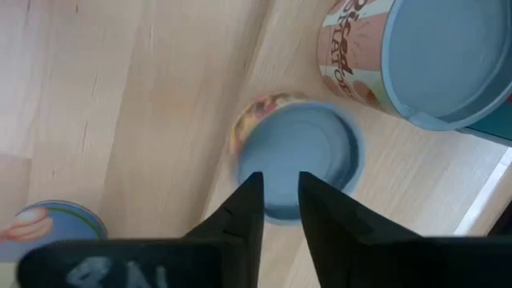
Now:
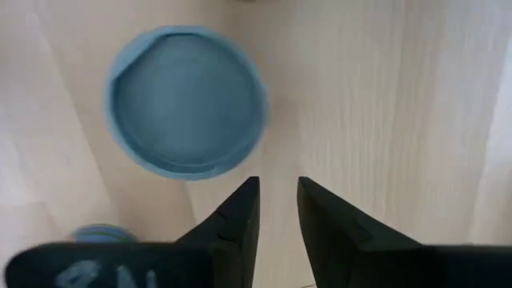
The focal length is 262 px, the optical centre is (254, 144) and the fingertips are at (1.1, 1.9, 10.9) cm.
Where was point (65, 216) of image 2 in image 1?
[46, 184]
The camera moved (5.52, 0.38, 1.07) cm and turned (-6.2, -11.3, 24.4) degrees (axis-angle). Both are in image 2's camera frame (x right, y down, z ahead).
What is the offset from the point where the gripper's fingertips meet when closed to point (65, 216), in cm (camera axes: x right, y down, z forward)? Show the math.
In image 1: (46, 184)
Lens distortion: small
Corrected for the turn = (46, 184) rotated by (6.2, 11.3, -24.4) degrees = (146, 214)
Parallax in x = 146 − 65 = 81 px
Pixels from centre = 146 − 254 = -108 px
Depth = (focal length × move right − pixels from centre × move ahead) / parallax = (262 × 5.52 − (-108) × 1.07) / 81 = (1446.24 − (-115.56)) / 81 = 1561.8 / 81 = 19.3 cm
Right of the camera ≈ -14.1 cm
Down from the camera ≈ 5.4 cm
Offset = (right, down, depth) − fingertips = (-14.1, 5.4, 19.3) − (1.1, 1.9, 10.9) = (-15.2, 3.5, 8.4) cm
Would closing now pinch that exact spot? no
